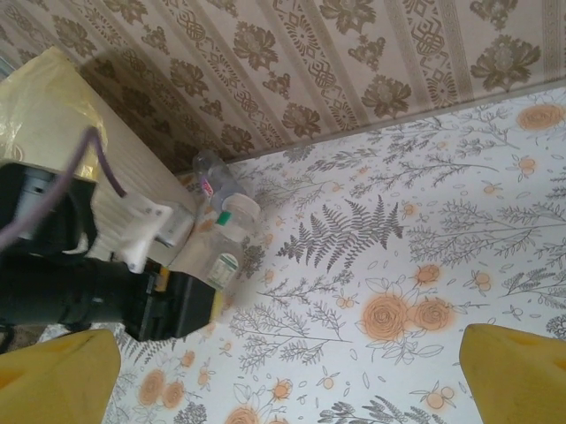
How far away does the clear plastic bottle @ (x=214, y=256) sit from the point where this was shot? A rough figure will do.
Approximately 16 inches
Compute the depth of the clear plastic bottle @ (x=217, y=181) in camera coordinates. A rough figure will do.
Approximately 20 inches
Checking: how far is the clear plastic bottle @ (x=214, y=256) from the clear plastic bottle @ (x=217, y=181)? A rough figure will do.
Approximately 6 inches
